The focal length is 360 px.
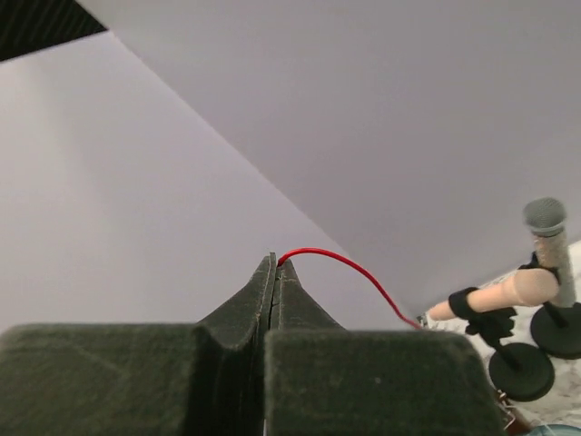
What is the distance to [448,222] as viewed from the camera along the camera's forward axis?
0.771 m

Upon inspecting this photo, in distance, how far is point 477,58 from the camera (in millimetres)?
580

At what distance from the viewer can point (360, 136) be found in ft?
2.232

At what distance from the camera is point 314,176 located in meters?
0.742

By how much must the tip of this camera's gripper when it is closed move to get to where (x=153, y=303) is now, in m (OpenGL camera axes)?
(-0.151, -0.073, -0.250)

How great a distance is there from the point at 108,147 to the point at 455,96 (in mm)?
565

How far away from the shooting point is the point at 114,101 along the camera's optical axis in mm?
535

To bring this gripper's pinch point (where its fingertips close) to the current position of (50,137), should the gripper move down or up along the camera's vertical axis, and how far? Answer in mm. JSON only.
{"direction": "up", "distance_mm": 119}

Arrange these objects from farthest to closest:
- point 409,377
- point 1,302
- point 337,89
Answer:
point 337,89, point 1,302, point 409,377

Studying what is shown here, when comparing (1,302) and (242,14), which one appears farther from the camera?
(242,14)

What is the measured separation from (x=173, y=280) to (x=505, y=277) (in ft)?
2.456

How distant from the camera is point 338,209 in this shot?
2.571ft

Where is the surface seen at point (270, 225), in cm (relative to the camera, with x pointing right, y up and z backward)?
(-4.3, -0.6, -66.5)

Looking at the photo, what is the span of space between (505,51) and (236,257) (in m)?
0.544

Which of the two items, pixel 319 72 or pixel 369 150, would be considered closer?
pixel 319 72

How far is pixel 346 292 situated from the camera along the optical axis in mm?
749

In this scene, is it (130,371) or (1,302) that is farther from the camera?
(1,302)

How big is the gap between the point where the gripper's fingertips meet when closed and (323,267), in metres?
0.590

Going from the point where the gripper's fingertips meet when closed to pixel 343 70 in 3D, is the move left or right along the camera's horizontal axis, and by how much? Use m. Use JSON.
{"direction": "right", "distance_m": 0.094}

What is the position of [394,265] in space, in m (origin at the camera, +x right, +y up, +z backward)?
(0.246, -0.105, -0.862)

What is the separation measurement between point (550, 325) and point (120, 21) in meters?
0.953

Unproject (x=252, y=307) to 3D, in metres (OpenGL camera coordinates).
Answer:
(-0.010, -0.022, -0.092)

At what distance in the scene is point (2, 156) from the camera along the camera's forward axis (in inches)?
14.24

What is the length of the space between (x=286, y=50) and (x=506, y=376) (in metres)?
0.713

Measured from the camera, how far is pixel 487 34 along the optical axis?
559 mm

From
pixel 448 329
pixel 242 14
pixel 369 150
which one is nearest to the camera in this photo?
pixel 242 14

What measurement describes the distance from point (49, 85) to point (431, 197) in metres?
0.681
